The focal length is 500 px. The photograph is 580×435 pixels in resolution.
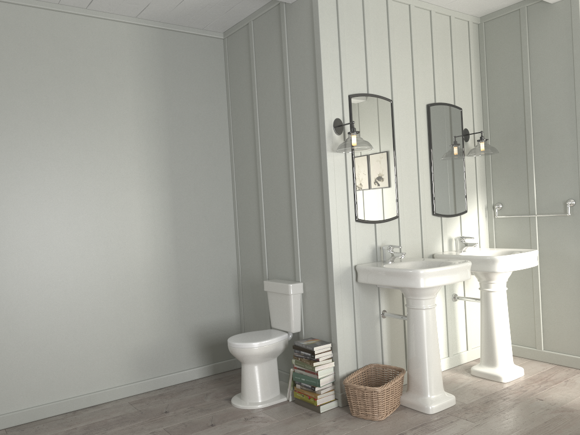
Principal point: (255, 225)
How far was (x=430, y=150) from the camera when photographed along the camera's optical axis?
12.3 ft

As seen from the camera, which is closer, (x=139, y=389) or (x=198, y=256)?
(x=139, y=389)

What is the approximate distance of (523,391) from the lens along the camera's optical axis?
3.30 meters

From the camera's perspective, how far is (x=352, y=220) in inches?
130

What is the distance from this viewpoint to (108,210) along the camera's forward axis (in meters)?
3.59

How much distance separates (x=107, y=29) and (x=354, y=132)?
6.36 ft

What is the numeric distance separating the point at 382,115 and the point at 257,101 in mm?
940

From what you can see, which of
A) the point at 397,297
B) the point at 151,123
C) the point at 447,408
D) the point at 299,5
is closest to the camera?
the point at 447,408

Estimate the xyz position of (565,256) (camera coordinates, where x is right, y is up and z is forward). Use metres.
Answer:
(2.30, -0.23, 3.70)

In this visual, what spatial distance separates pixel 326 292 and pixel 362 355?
496mm

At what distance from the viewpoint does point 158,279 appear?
379 centimetres

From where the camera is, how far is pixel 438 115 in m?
3.81

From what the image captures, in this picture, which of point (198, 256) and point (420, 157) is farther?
point (198, 256)

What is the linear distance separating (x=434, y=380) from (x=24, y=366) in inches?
103

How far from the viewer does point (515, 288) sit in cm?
403

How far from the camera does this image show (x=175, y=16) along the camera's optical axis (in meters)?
3.74

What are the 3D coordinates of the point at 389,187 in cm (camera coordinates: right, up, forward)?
(94, 26, 349)

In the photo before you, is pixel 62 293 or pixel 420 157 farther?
pixel 420 157

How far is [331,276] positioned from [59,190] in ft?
6.28

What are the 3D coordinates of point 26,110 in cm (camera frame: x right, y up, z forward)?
(-151, 76, 330)

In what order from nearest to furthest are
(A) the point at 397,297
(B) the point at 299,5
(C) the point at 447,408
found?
1. (C) the point at 447,408
2. (B) the point at 299,5
3. (A) the point at 397,297

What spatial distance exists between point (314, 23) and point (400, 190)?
4.20 feet

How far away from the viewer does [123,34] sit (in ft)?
12.0
